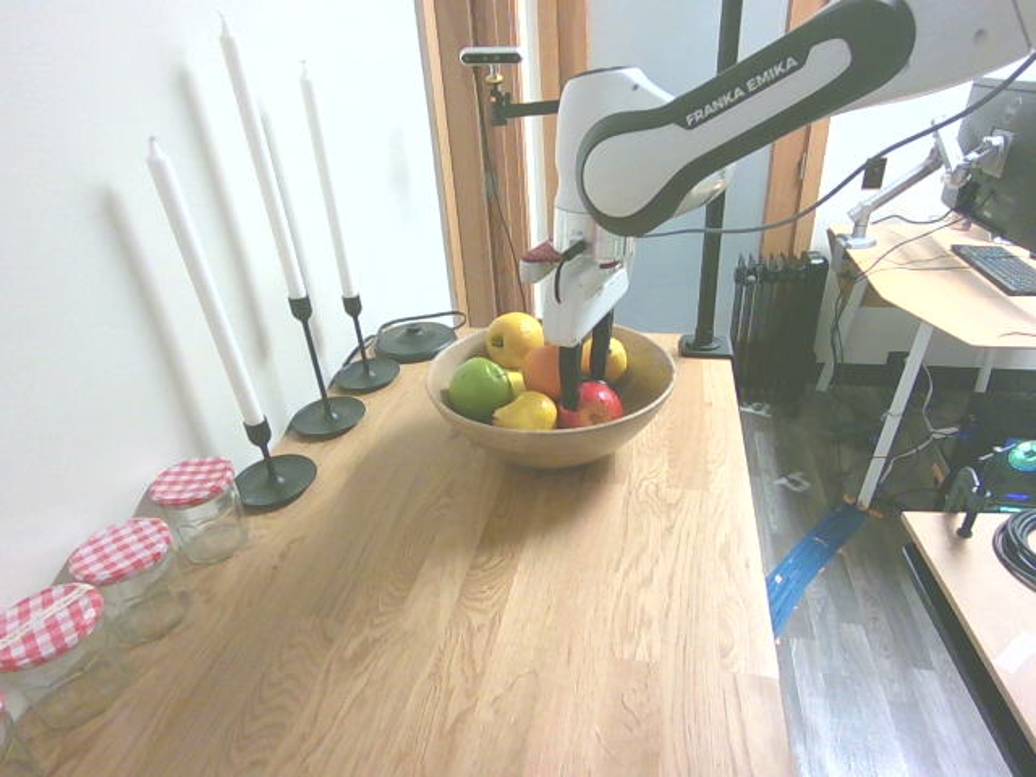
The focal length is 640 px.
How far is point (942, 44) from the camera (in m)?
0.416
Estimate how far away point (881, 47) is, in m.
0.412
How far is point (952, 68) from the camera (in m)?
0.429
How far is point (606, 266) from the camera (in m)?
0.678
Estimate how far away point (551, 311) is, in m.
0.641
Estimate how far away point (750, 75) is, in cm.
45.0
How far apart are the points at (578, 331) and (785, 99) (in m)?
0.280
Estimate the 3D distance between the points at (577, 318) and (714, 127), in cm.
22.4
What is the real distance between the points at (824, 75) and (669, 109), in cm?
10.6
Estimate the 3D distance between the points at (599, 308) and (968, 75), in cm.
36.6
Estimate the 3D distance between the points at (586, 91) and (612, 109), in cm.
2.9
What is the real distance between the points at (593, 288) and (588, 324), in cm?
3.8
